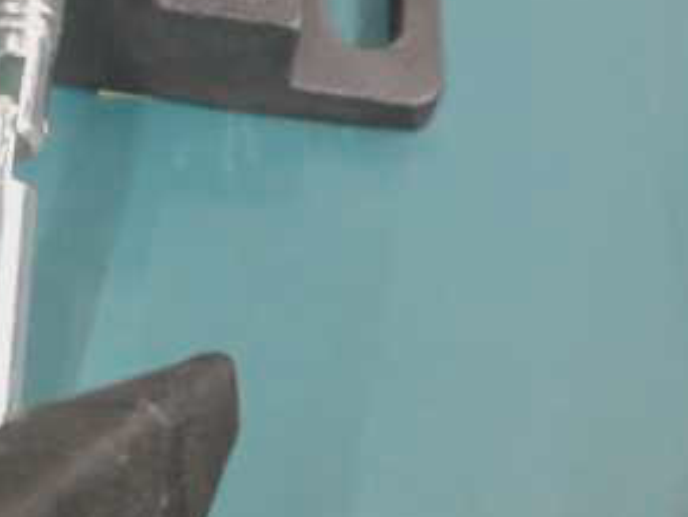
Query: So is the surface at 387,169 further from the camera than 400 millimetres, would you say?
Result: no
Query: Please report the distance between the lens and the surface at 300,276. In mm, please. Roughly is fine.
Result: 284 millimetres
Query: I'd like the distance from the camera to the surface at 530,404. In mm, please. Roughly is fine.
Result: 281 millimetres
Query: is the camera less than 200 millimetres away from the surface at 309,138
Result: no
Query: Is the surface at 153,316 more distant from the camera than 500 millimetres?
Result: no
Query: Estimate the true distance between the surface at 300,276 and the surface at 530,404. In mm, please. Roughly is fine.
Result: 49 millimetres
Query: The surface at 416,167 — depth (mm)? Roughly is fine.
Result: 305 millimetres
